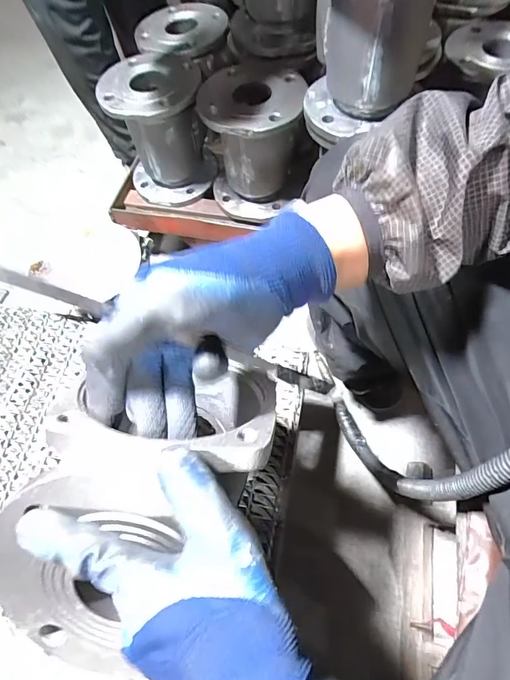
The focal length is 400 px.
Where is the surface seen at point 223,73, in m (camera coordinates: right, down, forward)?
(-0.053, -0.448, 0.666)

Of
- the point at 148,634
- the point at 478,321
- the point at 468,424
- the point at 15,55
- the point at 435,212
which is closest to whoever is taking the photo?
the point at 148,634

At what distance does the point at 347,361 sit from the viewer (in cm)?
51.4

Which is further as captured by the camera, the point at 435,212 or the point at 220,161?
the point at 220,161

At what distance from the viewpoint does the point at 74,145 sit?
1.136 metres

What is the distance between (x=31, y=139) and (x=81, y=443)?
1.215 meters

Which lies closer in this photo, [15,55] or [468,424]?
[468,424]

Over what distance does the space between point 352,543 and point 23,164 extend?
1.202 meters

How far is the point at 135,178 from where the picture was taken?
33.90 inches

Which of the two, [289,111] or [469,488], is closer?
[469,488]

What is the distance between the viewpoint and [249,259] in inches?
8.72

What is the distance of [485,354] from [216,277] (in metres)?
0.230

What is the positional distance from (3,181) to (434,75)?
3.363ft

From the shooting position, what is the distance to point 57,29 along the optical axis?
69.9 cm

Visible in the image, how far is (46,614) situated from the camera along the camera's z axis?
26.6 cm

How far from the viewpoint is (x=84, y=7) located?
0.670 meters

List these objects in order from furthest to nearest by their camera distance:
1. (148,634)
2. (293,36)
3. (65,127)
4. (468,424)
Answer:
(65,127)
(293,36)
(468,424)
(148,634)

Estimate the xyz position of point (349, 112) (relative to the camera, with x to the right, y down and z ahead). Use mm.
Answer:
(136, -327, 568)

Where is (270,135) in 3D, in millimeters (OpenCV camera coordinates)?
(24, -325, 629)

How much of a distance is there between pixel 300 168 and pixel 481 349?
0.633 metres

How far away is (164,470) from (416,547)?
0.520m

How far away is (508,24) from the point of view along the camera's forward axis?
2.282 feet

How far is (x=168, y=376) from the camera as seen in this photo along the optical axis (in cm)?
26.0
